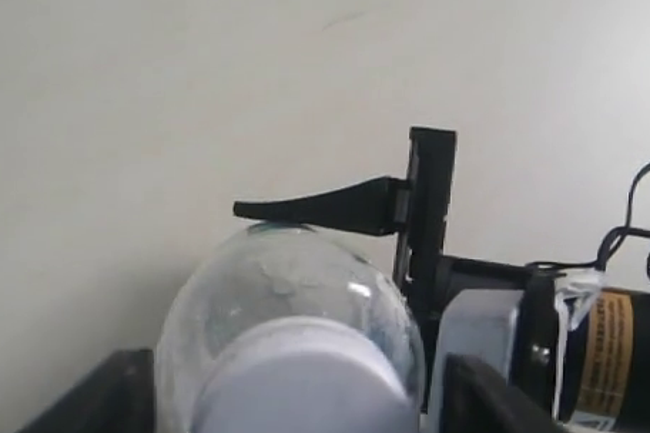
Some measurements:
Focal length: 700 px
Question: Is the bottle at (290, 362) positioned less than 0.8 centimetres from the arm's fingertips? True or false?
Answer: False.

